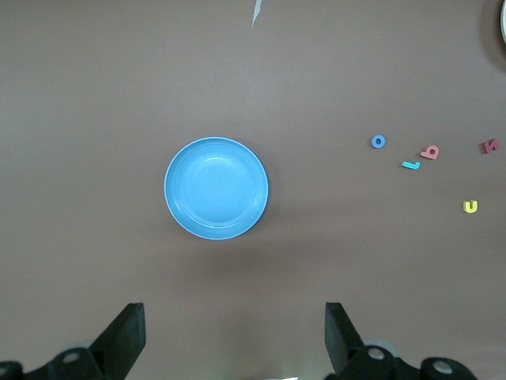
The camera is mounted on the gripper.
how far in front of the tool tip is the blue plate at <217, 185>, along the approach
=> Around 43.8 centimeters.
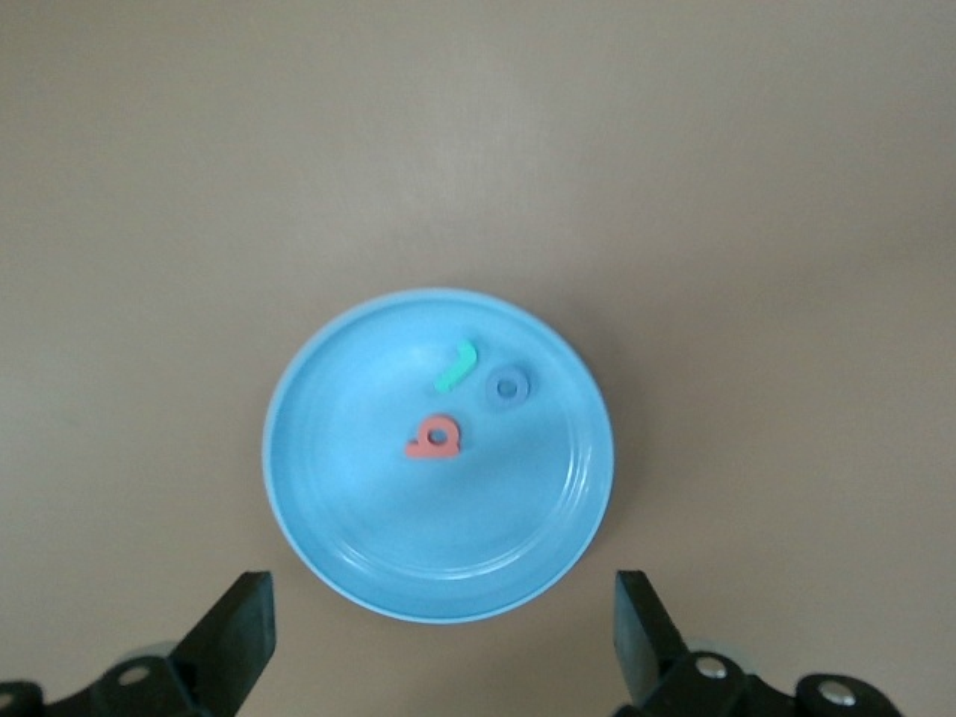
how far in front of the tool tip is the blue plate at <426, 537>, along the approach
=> Around 18.3 centimeters.
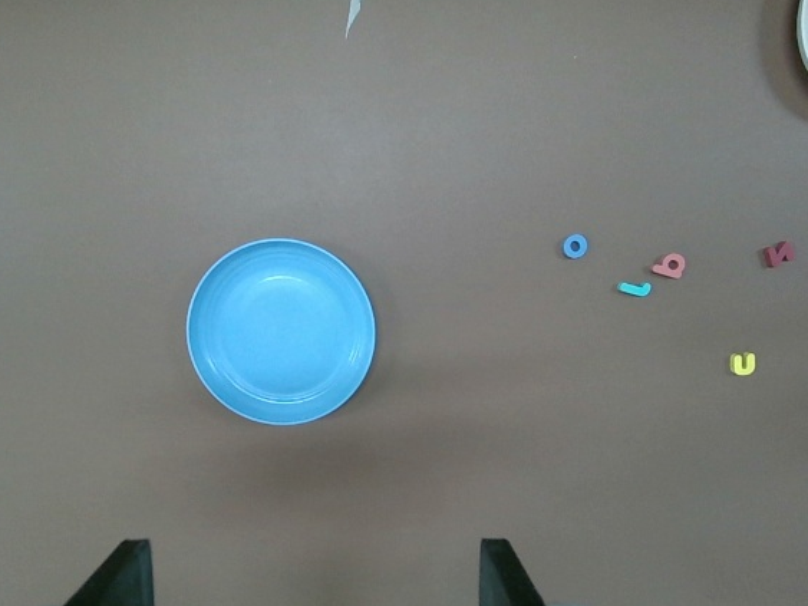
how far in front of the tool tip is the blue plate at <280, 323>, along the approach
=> Around 43.8 centimeters.
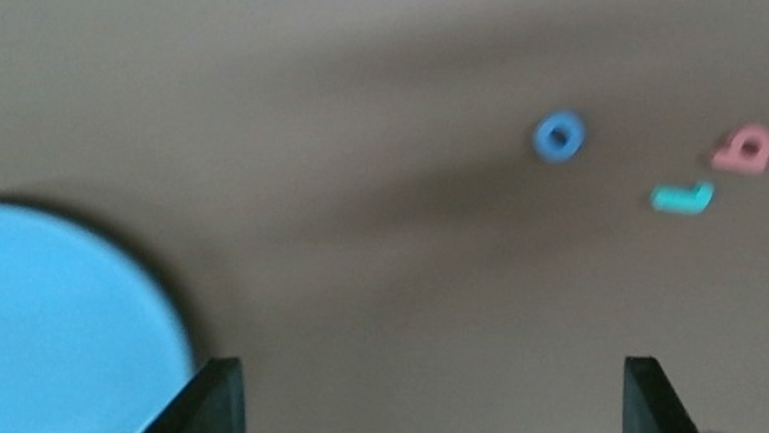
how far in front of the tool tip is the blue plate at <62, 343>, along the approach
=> Around 18.4 centimeters.
